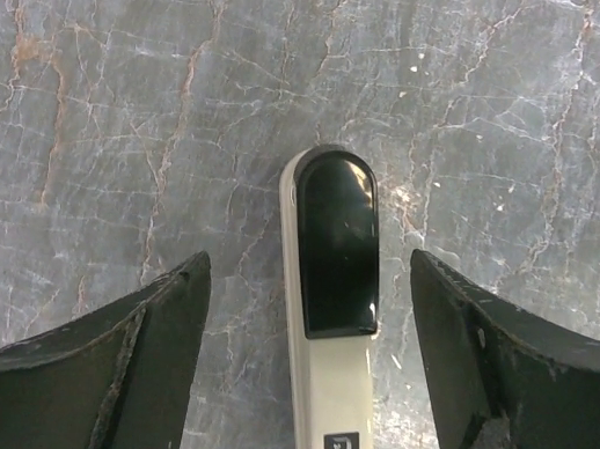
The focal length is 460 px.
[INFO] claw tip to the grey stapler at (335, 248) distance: 0.010 meters.
